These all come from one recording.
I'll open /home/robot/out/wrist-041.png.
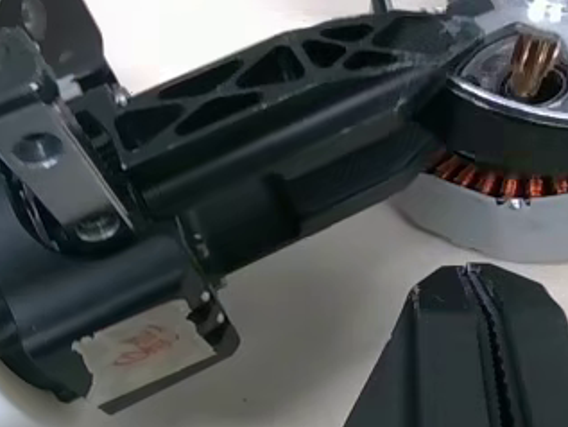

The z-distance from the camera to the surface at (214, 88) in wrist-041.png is 126 mm.
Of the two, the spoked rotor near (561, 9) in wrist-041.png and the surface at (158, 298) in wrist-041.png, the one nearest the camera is the surface at (158, 298) in wrist-041.png.
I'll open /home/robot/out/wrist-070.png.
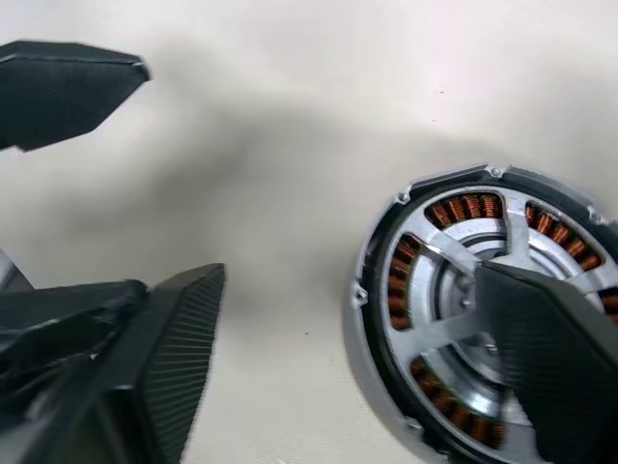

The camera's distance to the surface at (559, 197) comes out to 110 mm.
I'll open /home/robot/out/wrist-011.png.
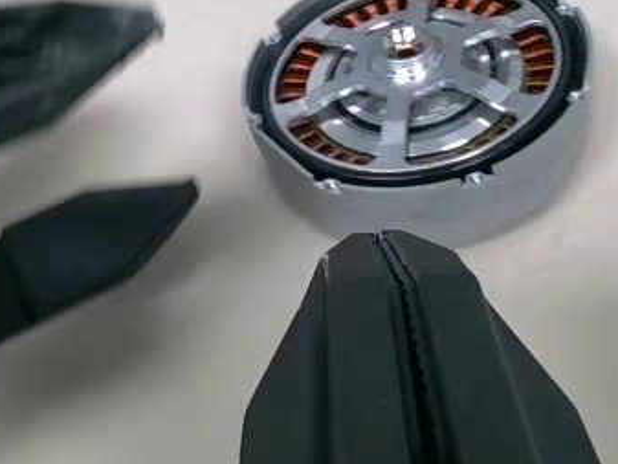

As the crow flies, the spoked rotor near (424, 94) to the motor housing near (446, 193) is 31 mm.
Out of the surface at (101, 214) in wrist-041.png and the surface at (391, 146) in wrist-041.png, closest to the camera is the surface at (101, 214) in wrist-041.png.
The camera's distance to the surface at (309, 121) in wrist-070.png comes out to 177 mm.
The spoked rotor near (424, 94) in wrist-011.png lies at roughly 189 mm from the camera.
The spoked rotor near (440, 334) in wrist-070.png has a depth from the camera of 96 mm.
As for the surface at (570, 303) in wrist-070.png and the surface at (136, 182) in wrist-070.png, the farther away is the surface at (136, 182) in wrist-070.png.
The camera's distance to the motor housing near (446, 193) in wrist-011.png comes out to 174 mm.
